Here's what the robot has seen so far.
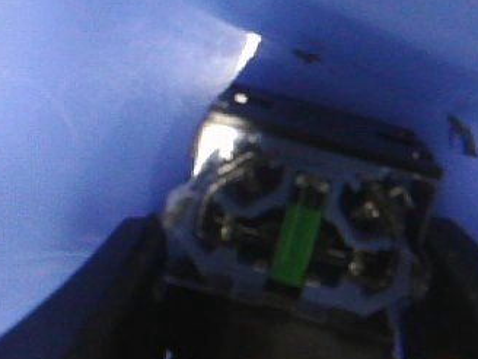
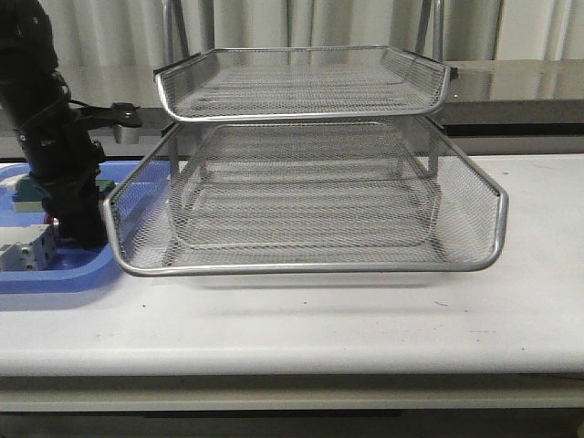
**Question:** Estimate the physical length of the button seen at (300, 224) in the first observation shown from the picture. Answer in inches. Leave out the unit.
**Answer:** 0.5

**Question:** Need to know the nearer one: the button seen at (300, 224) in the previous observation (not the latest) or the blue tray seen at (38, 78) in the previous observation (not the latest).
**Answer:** button

